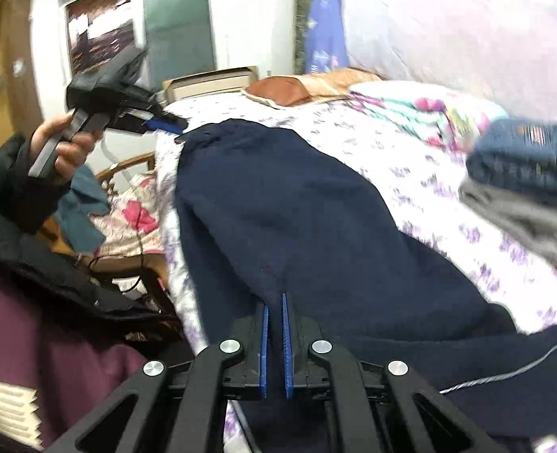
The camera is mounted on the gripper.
Of the two, the spot at 300,386 and the spot at 111,351, the one nearest the camera is the spot at 300,386.
The depth of the spot at 394,121 is 0.551m.
The camera is separated from the spot at 85,127 by 0.216m.
By my estimate, the spot at 122,371 is 0.174m from the camera.
Between the spot at 205,356 and the spot at 160,70, the one more in the foreground is the spot at 205,356.
Measured point to point, the spot at 205,356 and the spot at 300,386 are 0.032m apart.
